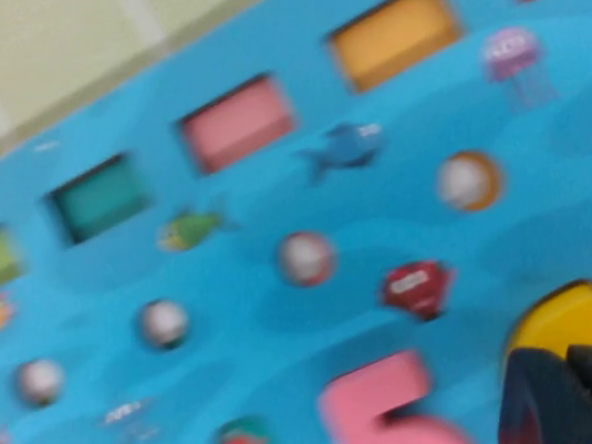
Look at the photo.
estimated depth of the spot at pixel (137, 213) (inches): 6
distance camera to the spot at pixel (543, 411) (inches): 4
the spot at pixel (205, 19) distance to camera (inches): 6
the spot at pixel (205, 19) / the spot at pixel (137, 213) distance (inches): 2
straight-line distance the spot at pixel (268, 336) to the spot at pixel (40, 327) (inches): 2
